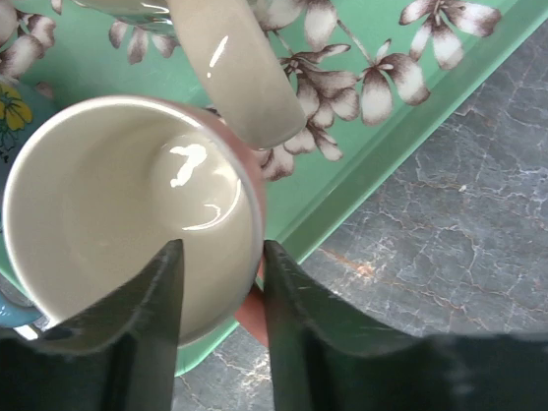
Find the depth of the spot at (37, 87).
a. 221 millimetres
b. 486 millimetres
a.
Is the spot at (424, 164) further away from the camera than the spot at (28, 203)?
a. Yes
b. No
a.
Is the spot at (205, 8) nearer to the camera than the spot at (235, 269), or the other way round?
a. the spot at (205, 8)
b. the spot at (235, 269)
a.
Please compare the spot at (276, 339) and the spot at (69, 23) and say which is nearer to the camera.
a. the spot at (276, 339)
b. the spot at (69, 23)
a.
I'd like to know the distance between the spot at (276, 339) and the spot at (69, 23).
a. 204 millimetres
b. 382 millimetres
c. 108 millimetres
a.
